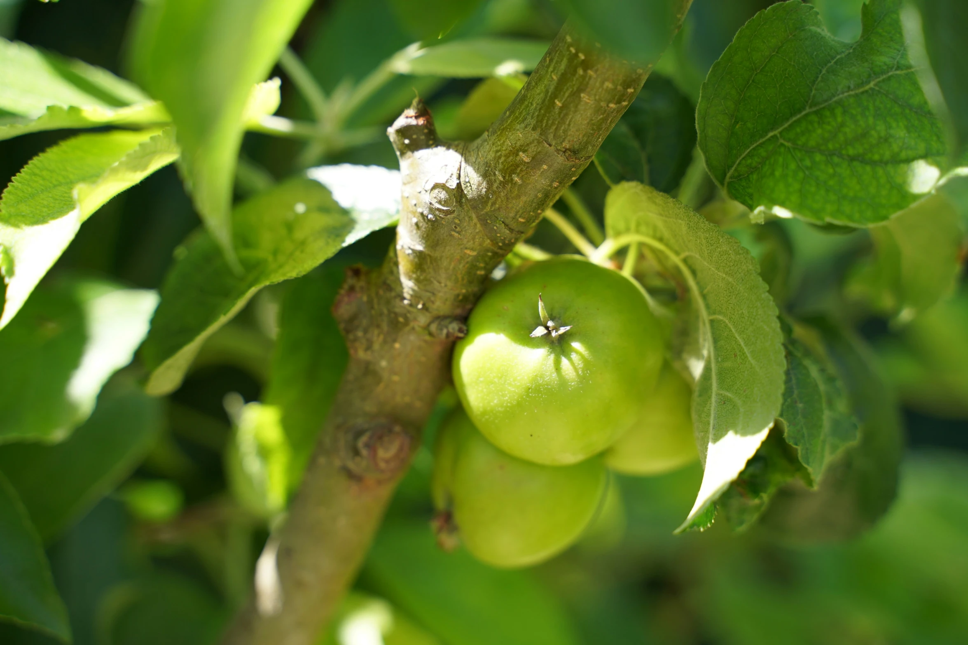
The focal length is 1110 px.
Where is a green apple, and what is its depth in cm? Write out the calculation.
Position in the image: (557, 361)
Edge pixels: (486, 436), (631, 281)
Size in pixels = sqrt((631 - 486)^2 + (436 - 281)^2) = 212 px
Real size ≈ 4.4 cm
Distance from the camera = focal length * real size / size in pixels = 1110 * 4.4 / 212 = 23.0 cm
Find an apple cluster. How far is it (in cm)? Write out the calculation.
Position in the image: (555, 410)
Edge pixels: (485, 561), (618, 274)
Size in pixels = sqrt((618 - 485)^2 + (561 - 274)^2) = 316 px
Real size ≈ 6.7 cm
Distance from the camera = focal length * real size / size in pixels = 1110 * 6.7 / 316 = 23.5 cm
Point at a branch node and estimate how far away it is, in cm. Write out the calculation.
Position in the image: (375, 449)
Edge pixels: (339, 448), (410, 450)
Size in pixels = sqrt((410 - 339)^2 + (450 - 448)^2) = 71 px
Real size ≈ 1.6 cm
Distance from the camera = focal length * real size / size in pixels = 1110 * 1.6 / 71 = 25.0 cm
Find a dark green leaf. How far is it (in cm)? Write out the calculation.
Position in the image: (718, 325)
Edge pixels: (666, 194), (750, 455)
Size in pixels = sqrt((750 - 666)^2 + (455 - 194)^2) = 274 px
Real size ≈ 5.4 cm
Distance from the camera = focal length * real size / size in pixels = 1110 * 5.4 / 274 = 21.9 cm
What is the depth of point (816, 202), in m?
0.216
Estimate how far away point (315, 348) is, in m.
0.288
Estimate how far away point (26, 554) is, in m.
0.261
